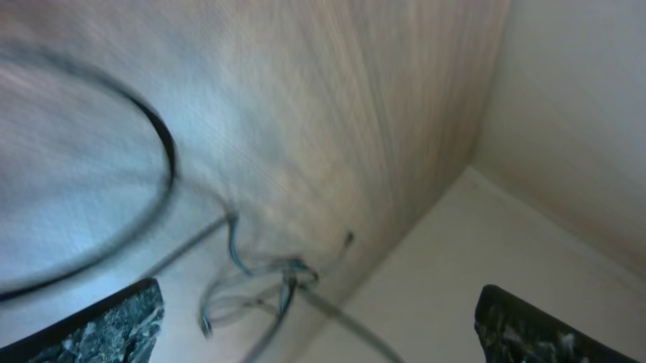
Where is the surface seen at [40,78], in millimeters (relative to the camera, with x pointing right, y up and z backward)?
(-110, 41, -126)

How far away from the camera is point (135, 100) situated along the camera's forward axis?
0.513 ft

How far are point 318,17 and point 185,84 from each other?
9.4 cm

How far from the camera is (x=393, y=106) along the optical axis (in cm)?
35.1

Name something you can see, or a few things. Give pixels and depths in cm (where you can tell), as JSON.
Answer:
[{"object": "pale wall", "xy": [565, 151], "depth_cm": 55.8}, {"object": "blurred cable knot", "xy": [270, 290]}]

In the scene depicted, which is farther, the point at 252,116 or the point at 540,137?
the point at 540,137

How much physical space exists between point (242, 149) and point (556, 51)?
0.430 m

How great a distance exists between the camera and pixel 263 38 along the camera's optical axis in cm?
18.7

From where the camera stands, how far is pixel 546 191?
0.703 meters

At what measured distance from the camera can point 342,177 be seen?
371 mm

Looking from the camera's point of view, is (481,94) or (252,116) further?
(481,94)

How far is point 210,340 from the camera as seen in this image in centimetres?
38.5

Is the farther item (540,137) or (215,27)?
(540,137)

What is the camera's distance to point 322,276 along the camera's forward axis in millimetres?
542

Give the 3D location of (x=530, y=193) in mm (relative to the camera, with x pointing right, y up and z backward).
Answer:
(484, -25, -761)

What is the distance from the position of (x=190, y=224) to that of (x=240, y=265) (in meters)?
0.105

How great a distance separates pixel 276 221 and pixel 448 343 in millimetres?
651

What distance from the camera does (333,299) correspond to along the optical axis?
705 millimetres
